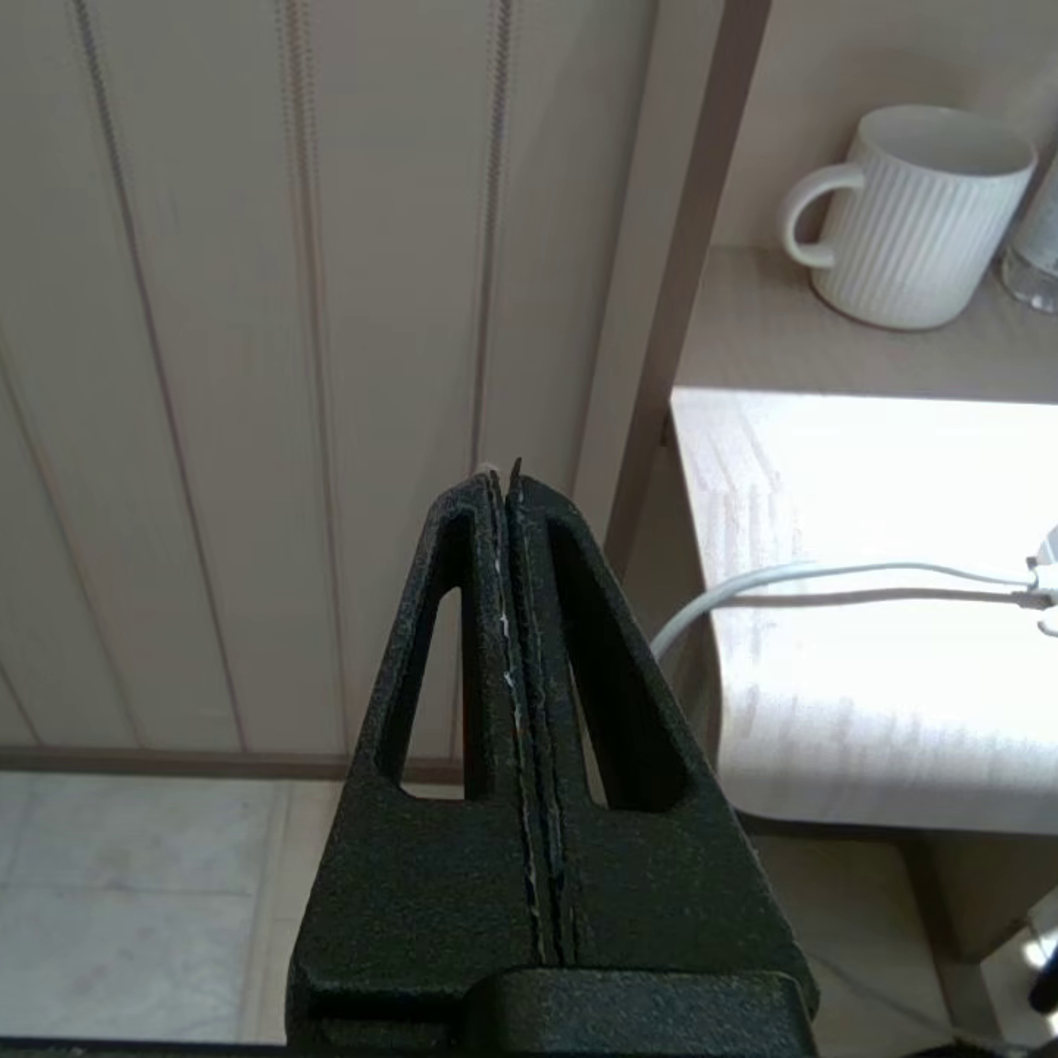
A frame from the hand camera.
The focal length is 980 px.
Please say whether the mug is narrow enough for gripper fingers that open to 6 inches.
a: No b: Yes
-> b
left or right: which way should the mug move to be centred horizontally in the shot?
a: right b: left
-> b
